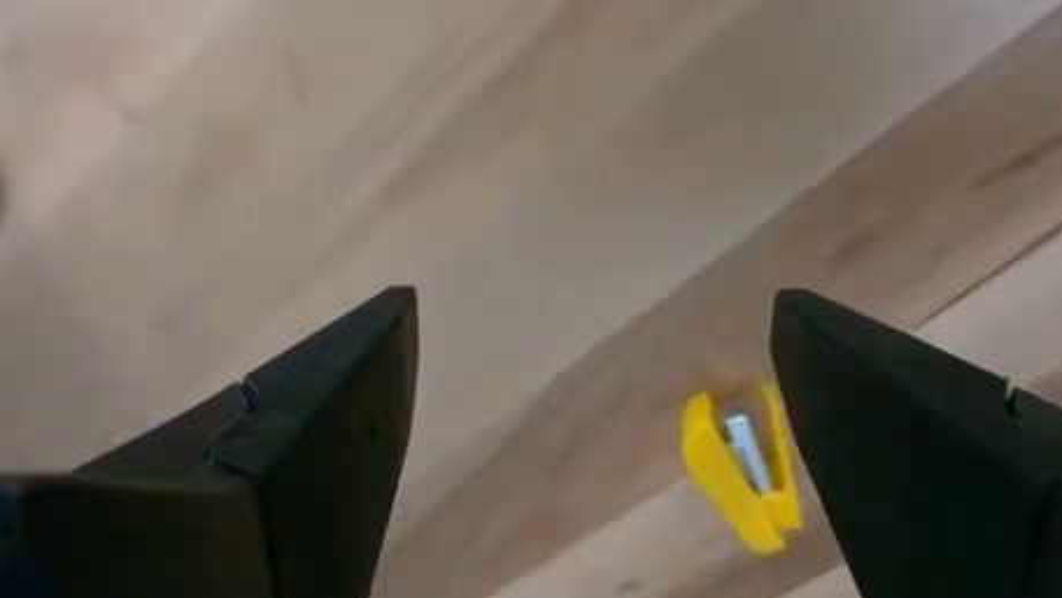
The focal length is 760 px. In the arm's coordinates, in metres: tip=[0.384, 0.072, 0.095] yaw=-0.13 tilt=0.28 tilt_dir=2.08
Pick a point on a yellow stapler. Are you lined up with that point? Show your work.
Yellow stapler: pixel (746, 461)
Going straight down, the gripper lands at: (622, 232)
Error right in the image ~ 0.032 m
Error up in the image ~ -0.056 m
Image right, in the arm's axes = (cos(yaw), sin(yaw)) = (cos(-0.13), sin(-0.13)) = (0.992, -0.130)
Image up, in the arm's axes = (-sin(yaw), cos(yaw)) = (0.130, 0.992)
Move = error right * image right + error up * image up = 0.032 * (0.992, -0.130) + (-0.056) * (0.130, 0.992) = (0.024, -0.060) m
New position = tip + move = (0.384, 0.072) + (0.024, -0.060) = (0.408, 0.012) m
Length of the move = sqrt(0.024**2 + (-0.060)**2) = 0.065 m
Lined up (within 0.02 m)? 0.065 >= 0.02, so no
